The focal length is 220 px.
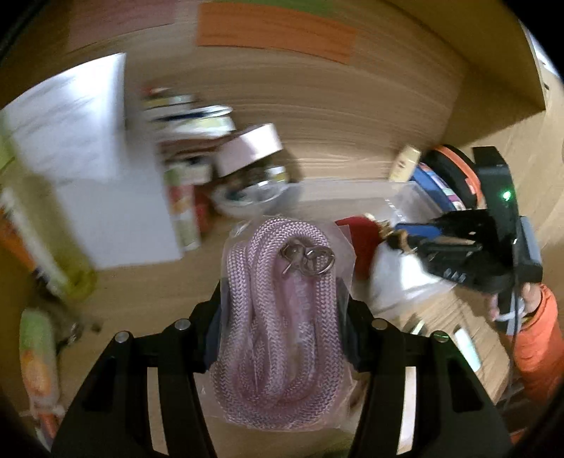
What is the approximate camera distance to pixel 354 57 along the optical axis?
225mm

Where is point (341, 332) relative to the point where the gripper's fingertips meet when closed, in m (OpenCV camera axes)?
(0.028, 0.013, -0.042)

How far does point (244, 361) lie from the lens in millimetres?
82

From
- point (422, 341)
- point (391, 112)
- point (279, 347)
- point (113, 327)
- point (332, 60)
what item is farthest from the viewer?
point (391, 112)

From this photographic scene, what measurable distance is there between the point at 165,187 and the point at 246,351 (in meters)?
0.14

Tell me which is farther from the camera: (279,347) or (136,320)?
(136,320)

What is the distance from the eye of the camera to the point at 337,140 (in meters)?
0.33

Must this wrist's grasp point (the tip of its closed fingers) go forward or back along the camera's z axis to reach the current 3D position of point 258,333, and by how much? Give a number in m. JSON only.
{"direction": "back", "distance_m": 0.040}

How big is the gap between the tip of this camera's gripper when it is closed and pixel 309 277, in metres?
0.04

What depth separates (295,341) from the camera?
89mm

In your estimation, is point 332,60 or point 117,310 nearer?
point 117,310

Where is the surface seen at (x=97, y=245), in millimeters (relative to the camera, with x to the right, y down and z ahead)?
(-196, 18, 169)

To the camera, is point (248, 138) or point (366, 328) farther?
point (248, 138)

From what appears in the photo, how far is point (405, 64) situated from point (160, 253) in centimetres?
46.0

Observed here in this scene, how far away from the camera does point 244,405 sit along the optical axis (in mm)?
71

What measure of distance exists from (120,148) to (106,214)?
111 millimetres

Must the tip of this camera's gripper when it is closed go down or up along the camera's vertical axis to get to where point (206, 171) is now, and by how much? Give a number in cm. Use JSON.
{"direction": "up", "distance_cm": 8.8}

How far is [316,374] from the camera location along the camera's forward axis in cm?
8.0

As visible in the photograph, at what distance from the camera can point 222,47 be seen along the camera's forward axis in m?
0.18

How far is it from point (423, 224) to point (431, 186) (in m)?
0.20

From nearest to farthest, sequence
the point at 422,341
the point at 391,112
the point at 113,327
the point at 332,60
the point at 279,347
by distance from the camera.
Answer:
the point at 422,341 < the point at 279,347 < the point at 113,327 < the point at 332,60 < the point at 391,112

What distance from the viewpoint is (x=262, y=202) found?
23.4 cm

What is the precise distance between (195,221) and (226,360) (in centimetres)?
16.9

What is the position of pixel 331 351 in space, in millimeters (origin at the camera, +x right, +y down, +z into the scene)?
(23, 56, 85)

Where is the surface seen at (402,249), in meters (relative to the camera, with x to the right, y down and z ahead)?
(0.124, 0.022, 0.198)

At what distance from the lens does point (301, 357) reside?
0.279 ft

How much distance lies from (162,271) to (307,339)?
7.43 inches
